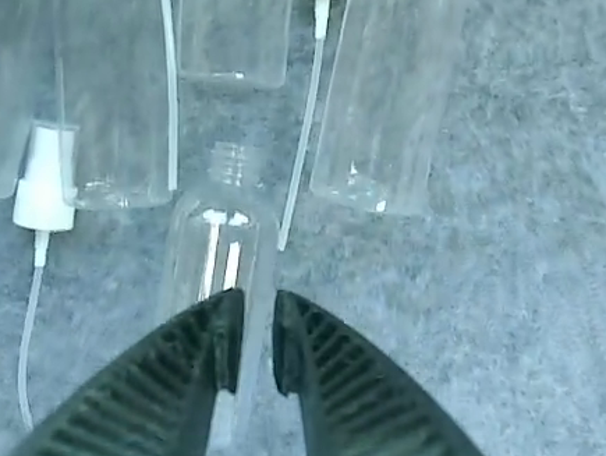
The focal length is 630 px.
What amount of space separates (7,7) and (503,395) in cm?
25.5

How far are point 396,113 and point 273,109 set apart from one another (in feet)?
0.16

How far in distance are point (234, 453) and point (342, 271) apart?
9.2 centimetres

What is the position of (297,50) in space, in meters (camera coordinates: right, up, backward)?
(-0.002, 0.069, -0.243)

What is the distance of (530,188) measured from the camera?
0.813ft

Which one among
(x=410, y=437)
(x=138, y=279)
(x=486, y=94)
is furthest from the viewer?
(x=138, y=279)

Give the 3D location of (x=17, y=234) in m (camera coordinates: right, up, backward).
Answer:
(-0.120, -0.003, -0.265)

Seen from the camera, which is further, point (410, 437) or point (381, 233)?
point (381, 233)

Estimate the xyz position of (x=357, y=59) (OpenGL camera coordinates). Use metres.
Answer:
(0.021, 0.066, -0.242)

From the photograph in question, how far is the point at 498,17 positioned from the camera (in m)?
0.24

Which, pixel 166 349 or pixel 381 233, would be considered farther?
pixel 381 233

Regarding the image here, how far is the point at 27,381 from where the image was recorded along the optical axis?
276 millimetres

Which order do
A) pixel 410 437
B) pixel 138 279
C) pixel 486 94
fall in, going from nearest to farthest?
pixel 410 437 → pixel 486 94 → pixel 138 279

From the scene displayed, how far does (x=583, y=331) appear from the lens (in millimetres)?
257

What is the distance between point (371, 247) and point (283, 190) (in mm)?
43

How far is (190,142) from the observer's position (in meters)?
0.25

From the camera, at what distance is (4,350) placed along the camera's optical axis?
27.4cm

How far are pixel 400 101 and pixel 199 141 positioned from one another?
0.268 ft

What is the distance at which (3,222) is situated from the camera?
0.866 feet

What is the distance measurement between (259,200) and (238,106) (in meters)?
0.04

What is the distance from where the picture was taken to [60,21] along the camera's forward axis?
0.25 m

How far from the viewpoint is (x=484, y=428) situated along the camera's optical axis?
268 millimetres

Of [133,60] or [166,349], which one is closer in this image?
[166,349]
